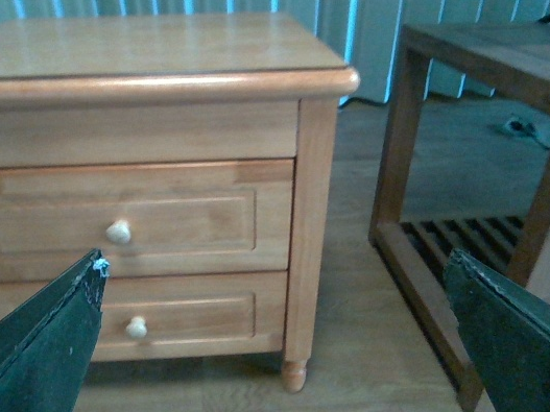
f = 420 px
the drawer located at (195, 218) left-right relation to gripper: Left
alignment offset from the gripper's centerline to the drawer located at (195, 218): 4.9 cm to the left / 20.2 cm down
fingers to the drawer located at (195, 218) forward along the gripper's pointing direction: 28.2 cm
